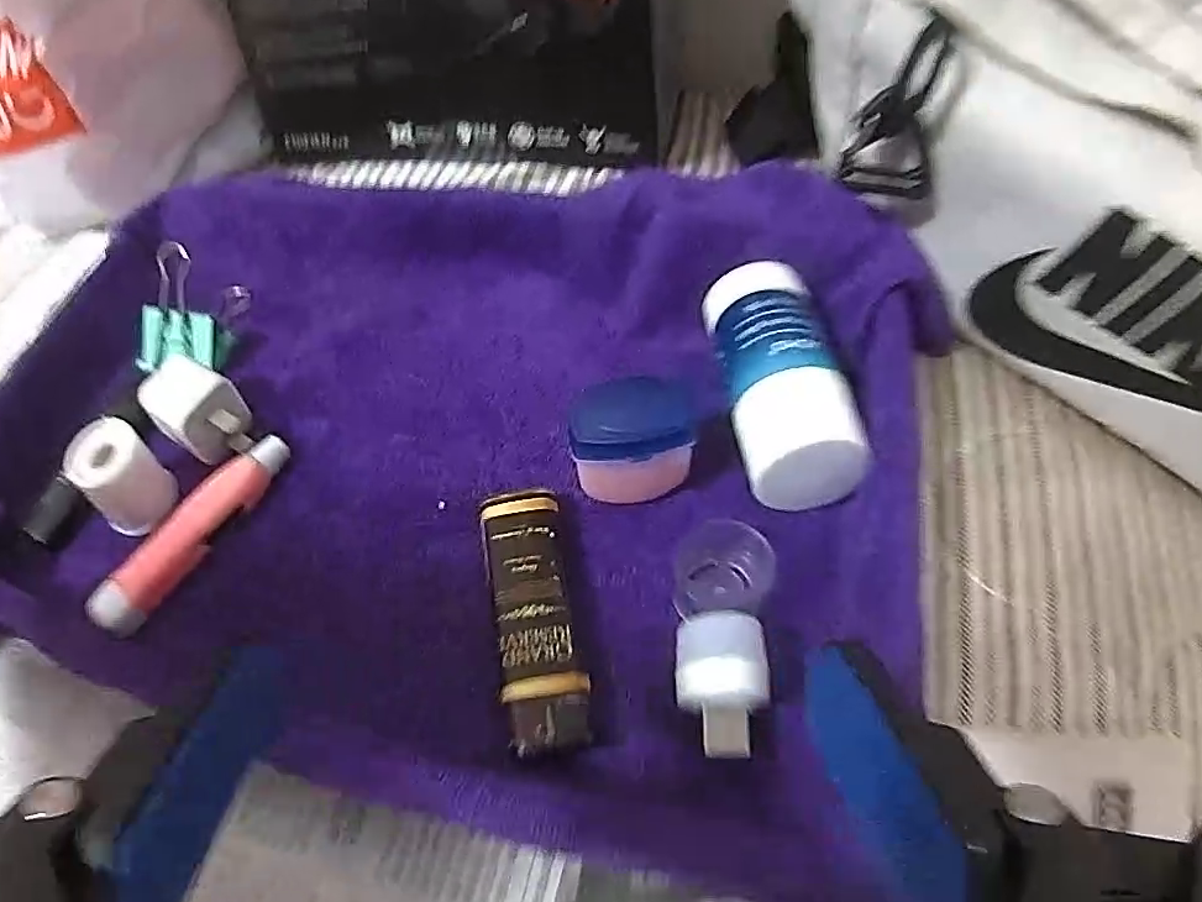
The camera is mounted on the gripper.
Prompt: I'm curious how wide the dark brown gold-lettered bar is. Answer in a sentence.
Response: Side to side, the width of the dark brown gold-lettered bar is about 0.022m.

Prompt: Estimate the camera's range to the dark brown gold-lettered bar. Answer in a sentence.
Response: In this image, the depth of the dark brown gold-lettered bar is roughly 0.197m.

